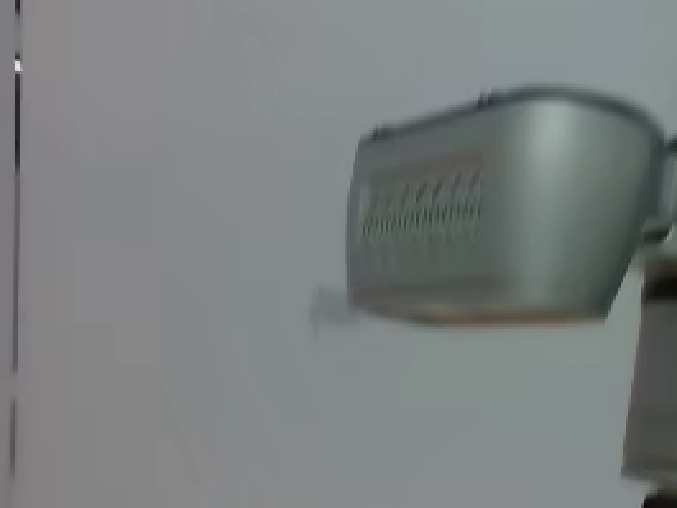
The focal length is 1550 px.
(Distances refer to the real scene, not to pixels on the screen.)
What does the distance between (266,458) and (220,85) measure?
219mm

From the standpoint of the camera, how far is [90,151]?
3.080 feet

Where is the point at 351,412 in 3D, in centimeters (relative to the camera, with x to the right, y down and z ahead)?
(0.7, 9.0, 88.4)

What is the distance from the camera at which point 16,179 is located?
952 mm

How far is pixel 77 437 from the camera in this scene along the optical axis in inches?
36.63

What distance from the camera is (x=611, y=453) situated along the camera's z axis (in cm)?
84.1

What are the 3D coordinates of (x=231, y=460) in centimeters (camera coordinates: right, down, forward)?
(-6.2, 12.0, 90.3)

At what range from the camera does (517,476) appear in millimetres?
855

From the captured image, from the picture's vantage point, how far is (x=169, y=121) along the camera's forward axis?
3.041 ft

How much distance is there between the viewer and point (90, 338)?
36.68 inches

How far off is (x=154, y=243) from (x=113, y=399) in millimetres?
95

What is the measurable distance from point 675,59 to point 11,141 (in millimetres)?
393

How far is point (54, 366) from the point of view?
0.94 meters

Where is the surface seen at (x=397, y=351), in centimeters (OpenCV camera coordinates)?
(3.3, 5.5, 87.9)

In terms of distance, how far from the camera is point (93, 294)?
0.93 metres

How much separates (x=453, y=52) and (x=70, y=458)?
1.073ft

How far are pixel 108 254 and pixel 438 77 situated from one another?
0.22 meters
